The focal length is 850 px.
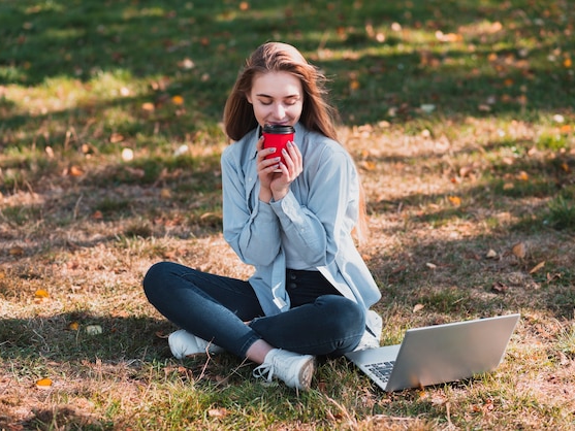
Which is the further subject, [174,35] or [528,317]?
[174,35]

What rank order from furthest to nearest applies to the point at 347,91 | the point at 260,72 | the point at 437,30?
1. the point at 437,30
2. the point at 347,91
3. the point at 260,72

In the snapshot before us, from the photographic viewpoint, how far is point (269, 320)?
2948mm

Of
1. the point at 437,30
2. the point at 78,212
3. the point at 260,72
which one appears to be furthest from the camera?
the point at 437,30

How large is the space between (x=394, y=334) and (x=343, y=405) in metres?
0.68

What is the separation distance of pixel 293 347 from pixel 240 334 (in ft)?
0.66

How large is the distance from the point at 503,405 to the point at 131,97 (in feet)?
14.5

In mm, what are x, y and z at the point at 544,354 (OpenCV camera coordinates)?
(935, 505, 3071)

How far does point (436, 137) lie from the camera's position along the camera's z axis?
18.6 feet

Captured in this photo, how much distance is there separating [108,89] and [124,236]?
2.61 m

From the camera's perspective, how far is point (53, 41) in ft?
25.3

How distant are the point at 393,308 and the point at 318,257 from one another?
0.71 meters

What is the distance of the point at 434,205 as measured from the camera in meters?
4.65

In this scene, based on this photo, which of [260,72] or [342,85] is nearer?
[260,72]

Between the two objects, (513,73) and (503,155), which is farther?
(513,73)

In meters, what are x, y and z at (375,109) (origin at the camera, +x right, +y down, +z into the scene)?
(0.64, -0.78, 6.19)

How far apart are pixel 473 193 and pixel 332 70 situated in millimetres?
2451

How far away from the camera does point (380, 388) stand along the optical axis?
283 centimetres

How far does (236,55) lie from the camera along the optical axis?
23.9ft

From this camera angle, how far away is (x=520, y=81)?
6.63m

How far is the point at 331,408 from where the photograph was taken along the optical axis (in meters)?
2.66

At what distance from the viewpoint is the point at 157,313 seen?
3.44 meters

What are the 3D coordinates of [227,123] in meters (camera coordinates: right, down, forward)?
(-0.23, -0.35, 3.22)
